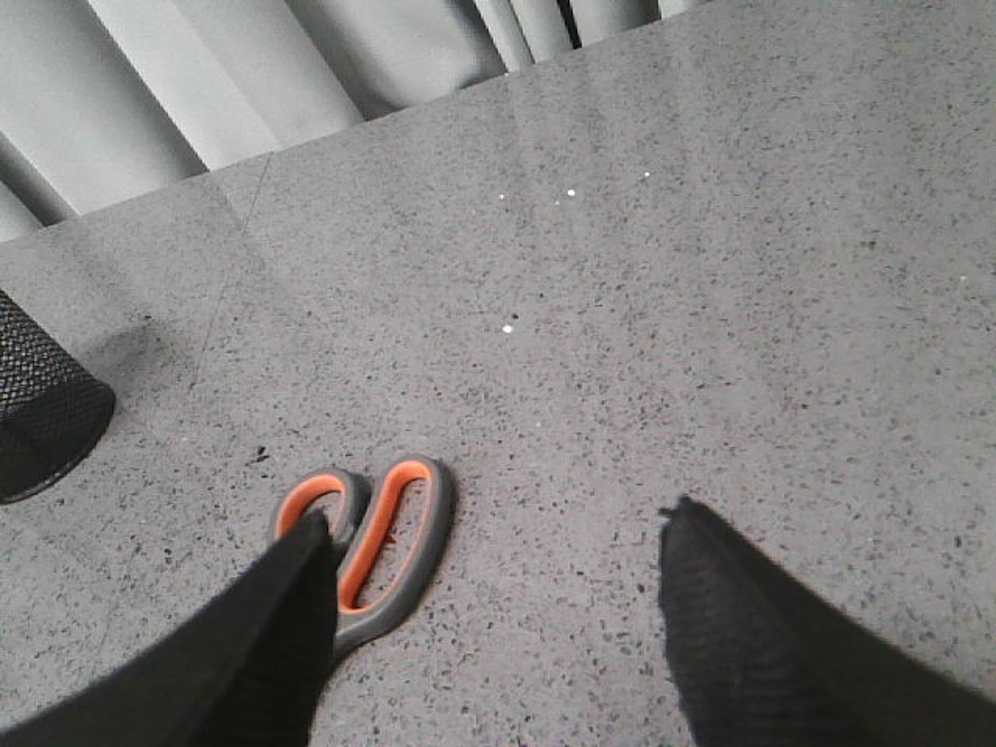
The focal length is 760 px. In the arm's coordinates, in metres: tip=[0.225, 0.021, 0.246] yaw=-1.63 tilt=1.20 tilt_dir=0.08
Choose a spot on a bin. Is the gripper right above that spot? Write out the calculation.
Bin: pixel (39, 414)
Spot straight below the gripper: below the picture
Offset right in the picture ≈ -0.287 m
Offset up in the picture ≈ 0.209 m
Picture right, in the arm's axes = (cos(yaw), sin(yaw)) = (cos(-1.63), sin(-1.63)) = (-0.059, -0.998)
Picture up, in the arm's axes = (-sin(yaw), cos(yaw)) = (0.998, -0.059)
Move = offset right × picture right + offset up × picture up = -0.287 × (-0.059, -0.998) + 0.209 × (0.998, -0.059) = (0.226, 0.274) m
Target = tip + move = (0.225, 0.021) + (0.226, 0.274) = (0.451, 0.295) m
Distance to move = √(0.226² + 0.274²) = 0.355 m
Lined up (within 0.02 m)? 0.355 ≥ 0.02, so no
